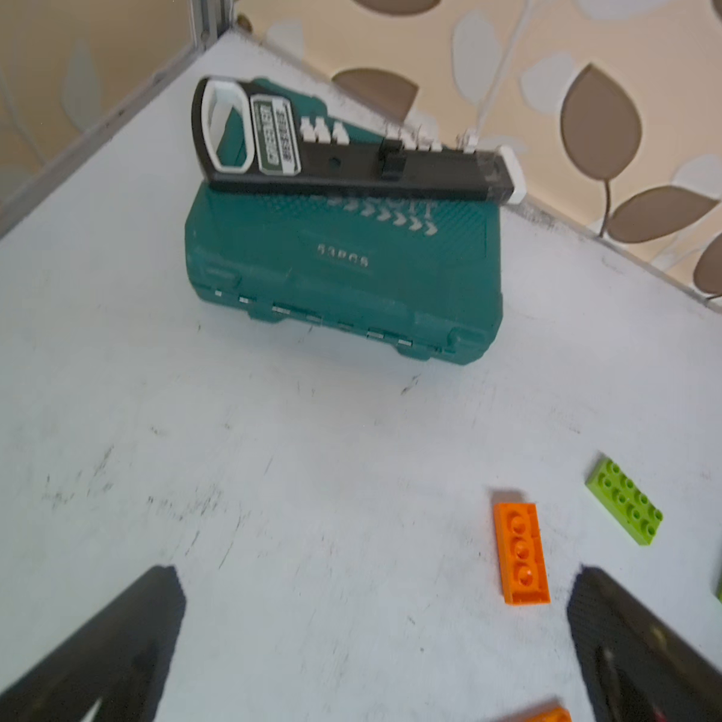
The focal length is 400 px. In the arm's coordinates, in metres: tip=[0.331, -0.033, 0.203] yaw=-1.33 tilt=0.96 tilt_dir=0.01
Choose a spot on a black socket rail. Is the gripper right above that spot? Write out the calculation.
Black socket rail: at (350, 157)
Spot straight below the gripper: (283, 579)
Error right in the image ≈ 0.018 m
Error up in the image ≈ 0.288 m
Image right, in the arm's axes = (cos(yaw), sin(yaw)) = (cos(-1.33), sin(-1.33)) = (0.238, -0.971)
Image up, in the arm's axes = (-sin(yaw), cos(yaw)) = (0.971, 0.238)
Move = error right × image right + error up × image up = 0.018 × (0.238, -0.971) + 0.288 × (0.971, 0.238) = (0.284, 0.051) m
New position = tip + move = (0.331, -0.033) + (0.284, 0.051) = (0.615, 0.018) m
Length of the move = √(0.284² + 0.051²) = 0.289 m
Lined up (within 0.02 m)? 0.289 ≥ 0.02, so no
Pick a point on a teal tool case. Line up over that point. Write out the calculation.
Teal tool case: at (345, 275)
Spot straight below the gripper: (283, 579)
Error right in the image ≈ 0.021 m
Error up in the image ≈ 0.190 m
Image right, in the arm's axes = (cos(yaw), sin(yaw)) = (cos(-1.33), sin(-1.33)) = (0.238, -0.971)
Image up, in the arm's axes = (-sin(yaw), cos(yaw)) = (0.971, 0.238)
Move = error right × image right + error up × image up = 0.021 × (0.238, -0.971) + 0.190 × (0.971, 0.238) = (0.189, 0.025) m
New position = tip + move = (0.331, -0.033) + (0.189, 0.025) = (0.520, -0.008) m
Length of the move = √(0.189² + 0.025²) = 0.191 m
Already lined up (within 0.02 m)? 0.191 ≥ 0.02, so no
